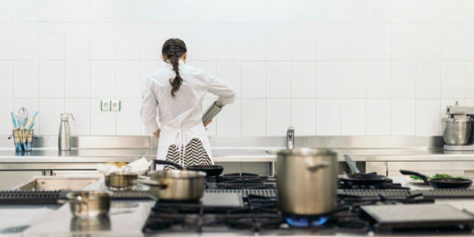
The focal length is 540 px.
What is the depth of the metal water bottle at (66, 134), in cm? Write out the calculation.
Edge pixels: (68, 112), (64, 151)
Physical span: about 29.0 cm
Span in pixels = sqrt((68 - 64)^2 + (151 - 112)^2) = 39 px
Depth = focal length * physical span / span in pixels = 540 * 29.0 / 39 = 401.5 cm
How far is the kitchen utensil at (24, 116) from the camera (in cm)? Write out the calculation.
Edge pixels: (21, 107), (25, 126)
Physical span: about 15.4 cm
Span in pixels = sqrt((25 - 21)^2 + (126 - 107)^2) = 19 px
Depth = focal length * physical span / span in pixels = 540 * 15.4 / 19 = 437.7 cm
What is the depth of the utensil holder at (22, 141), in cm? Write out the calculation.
Edge pixels: (8, 137), (34, 137)
Physical span: about 19.1 cm
Span in pixels = 34 - 8 = 26 px
Depth = focal length * physical span / span in pixels = 540 * 19.1 / 26 = 396.7 cm
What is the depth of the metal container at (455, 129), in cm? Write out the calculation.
Edge pixels: (442, 131), (473, 131)
Physical span: about 24.2 cm
Span in pixels = 473 - 442 = 31 px
Depth = focal length * physical span / span in pixels = 540 * 24.2 / 31 = 421.5 cm
